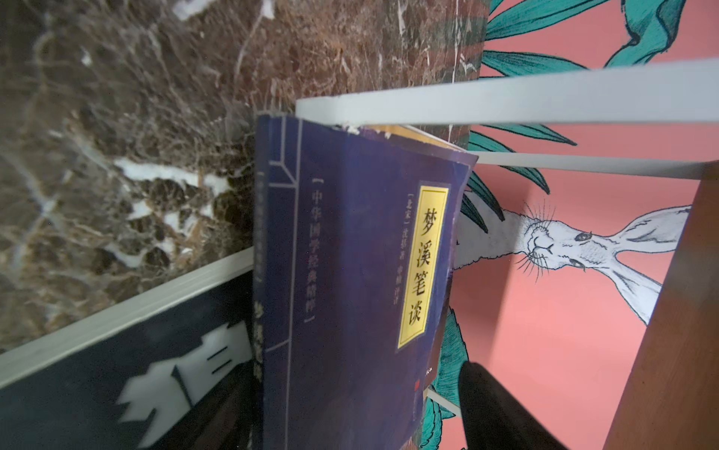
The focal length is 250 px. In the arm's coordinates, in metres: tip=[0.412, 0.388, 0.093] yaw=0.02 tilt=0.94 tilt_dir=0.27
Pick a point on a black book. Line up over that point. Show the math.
Black book: pixel (116, 370)
Going straight down, the gripper lands at: (323, 360)
Gap right in the picture ≈ -0.054 m
Gap up in the picture ≈ 0.011 m (measured in the arm's xy plane; from this camera angle, the point appears below the landing spot)
Picture right, in the arm's axes = (cos(yaw), sin(yaw)) = (cos(0.02), sin(0.02)) = (1.000, 0.020)
Picture up, in the arm's axes = (-sin(yaw), cos(yaw)) = (-0.020, 1.000)
Move = gap right × picture right + gap up × picture up = -0.054 × (1.000, 0.020) + 0.011 × (-0.020, 1.000) = (-0.054, 0.010) m
Target = tip + move = (0.412, 0.388) + (-0.054, 0.010) = (0.358, 0.398) m
Length of the move = √((-0.054)² + 0.010²) = 0.055 m
Already lined up (within 0.02 m)? 0.055 ≥ 0.02, so no
